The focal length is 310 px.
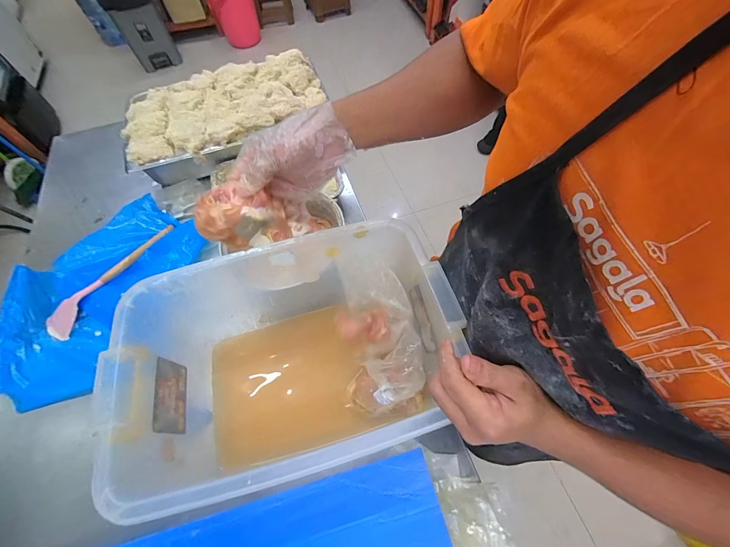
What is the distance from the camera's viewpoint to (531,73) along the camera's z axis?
8.44 inches

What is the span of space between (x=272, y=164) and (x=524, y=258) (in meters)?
0.259

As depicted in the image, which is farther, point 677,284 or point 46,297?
point 46,297

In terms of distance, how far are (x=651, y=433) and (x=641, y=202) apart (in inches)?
5.88

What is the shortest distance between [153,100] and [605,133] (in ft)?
3.241

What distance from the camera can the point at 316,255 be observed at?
469 millimetres

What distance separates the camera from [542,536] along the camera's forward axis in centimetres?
106.5

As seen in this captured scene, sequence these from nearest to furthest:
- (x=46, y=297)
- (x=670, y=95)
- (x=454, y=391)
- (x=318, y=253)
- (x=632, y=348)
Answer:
(x=670, y=95), (x=632, y=348), (x=454, y=391), (x=318, y=253), (x=46, y=297)

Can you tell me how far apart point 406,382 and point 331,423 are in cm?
15.7

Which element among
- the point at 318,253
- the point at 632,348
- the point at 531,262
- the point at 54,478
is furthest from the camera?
the point at 54,478

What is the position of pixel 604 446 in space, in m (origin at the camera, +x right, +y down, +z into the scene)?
(0.214, 0.155, 0.278)

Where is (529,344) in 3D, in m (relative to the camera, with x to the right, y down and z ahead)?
(0.148, 0.064, 0.280)

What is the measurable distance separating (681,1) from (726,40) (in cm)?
3.0

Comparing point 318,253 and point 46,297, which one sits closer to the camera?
point 318,253

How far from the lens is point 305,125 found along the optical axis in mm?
336

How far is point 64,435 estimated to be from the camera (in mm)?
544

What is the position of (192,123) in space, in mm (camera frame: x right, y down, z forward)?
(-404, -352, 733)

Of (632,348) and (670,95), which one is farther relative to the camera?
(632,348)

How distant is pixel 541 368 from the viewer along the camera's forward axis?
0.274 meters

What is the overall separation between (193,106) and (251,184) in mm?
621

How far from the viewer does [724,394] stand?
16.4 cm

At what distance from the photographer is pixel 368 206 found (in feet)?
5.900

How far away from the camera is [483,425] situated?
247 mm
